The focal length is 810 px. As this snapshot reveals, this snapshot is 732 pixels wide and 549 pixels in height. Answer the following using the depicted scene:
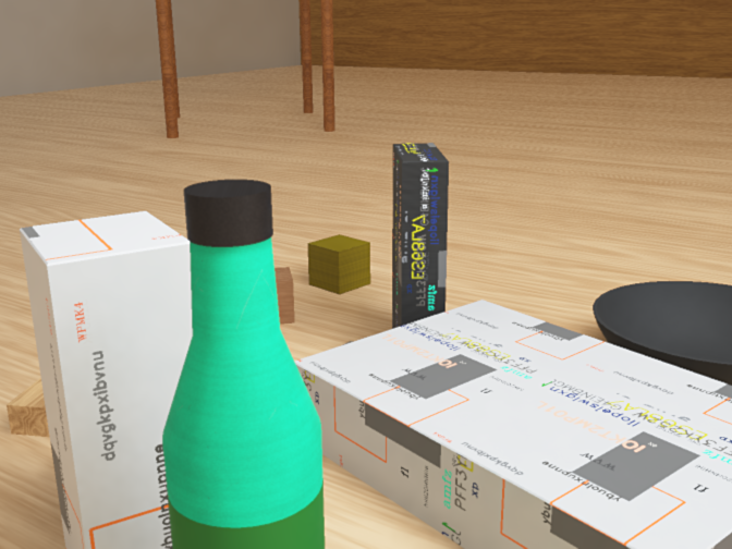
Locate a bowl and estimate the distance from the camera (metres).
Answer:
(720, 332), 0.715 metres

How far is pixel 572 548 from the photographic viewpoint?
394mm

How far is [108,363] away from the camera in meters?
0.364

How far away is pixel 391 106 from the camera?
2.496 metres

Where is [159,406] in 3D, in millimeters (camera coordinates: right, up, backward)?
(-98, -63, -383)

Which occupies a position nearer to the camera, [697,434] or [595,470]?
[595,470]

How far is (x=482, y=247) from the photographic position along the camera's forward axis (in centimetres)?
102.6

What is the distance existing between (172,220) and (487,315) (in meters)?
0.662

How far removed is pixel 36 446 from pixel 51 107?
2.261 meters

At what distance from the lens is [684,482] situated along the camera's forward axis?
416 mm

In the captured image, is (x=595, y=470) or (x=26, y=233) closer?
(x=26, y=233)

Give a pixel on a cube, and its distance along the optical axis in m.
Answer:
(339, 264), 0.852 m

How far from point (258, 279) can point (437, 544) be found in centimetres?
24.9

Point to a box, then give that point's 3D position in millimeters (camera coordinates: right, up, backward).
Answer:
(418,232), at (41, 33, -641)

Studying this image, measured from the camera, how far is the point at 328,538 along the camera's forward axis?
0.467 meters

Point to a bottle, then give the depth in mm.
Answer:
[240,391], 281 mm

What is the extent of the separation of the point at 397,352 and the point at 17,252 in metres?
0.655

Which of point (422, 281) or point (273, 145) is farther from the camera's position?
point (273, 145)

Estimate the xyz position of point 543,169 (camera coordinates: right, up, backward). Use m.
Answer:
(0.326, 0.194, -1.510)

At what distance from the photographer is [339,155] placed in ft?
5.509

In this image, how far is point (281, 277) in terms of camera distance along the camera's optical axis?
783 mm
